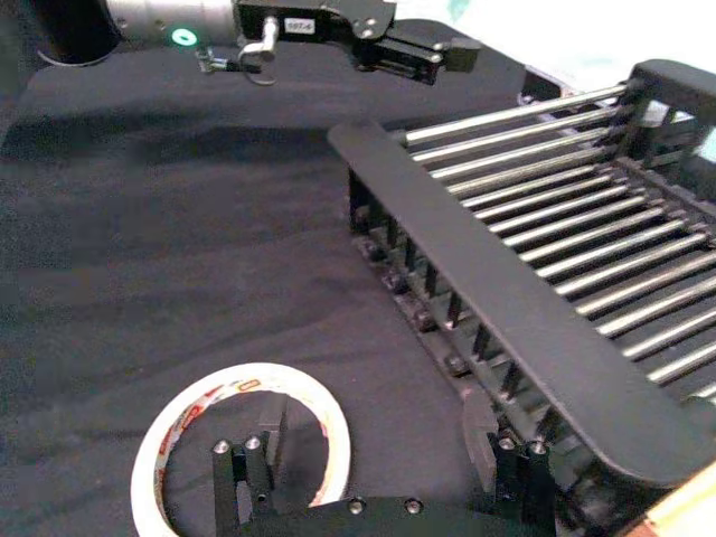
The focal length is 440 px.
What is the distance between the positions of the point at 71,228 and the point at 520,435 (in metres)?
0.34

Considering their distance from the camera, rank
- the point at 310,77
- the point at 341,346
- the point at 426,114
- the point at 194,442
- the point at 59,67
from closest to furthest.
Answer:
the point at 194,442 < the point at 341,346 < the point at 426,114 < the point at 310,77 < the point at 59,67

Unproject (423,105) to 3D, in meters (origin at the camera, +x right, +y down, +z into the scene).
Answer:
(0.069, -0.185, 0.480)

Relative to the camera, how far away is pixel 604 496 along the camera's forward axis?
0.475ft

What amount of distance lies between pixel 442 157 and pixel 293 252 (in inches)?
4.61

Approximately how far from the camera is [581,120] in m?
0.31

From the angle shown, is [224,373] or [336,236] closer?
[224,373]

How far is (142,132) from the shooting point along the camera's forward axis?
1.472 ft

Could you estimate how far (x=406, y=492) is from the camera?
18.7 centimetres

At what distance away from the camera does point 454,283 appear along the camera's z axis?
0.509 ft

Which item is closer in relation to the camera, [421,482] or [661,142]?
[421,482]

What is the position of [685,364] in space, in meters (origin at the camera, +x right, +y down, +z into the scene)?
(0.166, 0.045, 0.222)

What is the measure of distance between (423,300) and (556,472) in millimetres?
104

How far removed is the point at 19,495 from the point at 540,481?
8.40 inches

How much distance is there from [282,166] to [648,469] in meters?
0.35

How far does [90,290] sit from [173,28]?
17.4 cm

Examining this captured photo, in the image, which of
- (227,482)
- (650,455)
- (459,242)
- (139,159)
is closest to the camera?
(650,455)

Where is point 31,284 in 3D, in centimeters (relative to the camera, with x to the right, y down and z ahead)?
(-21.5, 0.6, 28.6)

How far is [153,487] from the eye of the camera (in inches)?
7.14

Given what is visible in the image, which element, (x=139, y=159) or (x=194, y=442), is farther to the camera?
(x=139, y=159)

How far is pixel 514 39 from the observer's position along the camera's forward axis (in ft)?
1.93

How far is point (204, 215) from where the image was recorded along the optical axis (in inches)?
13.30

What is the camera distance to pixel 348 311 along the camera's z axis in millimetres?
263
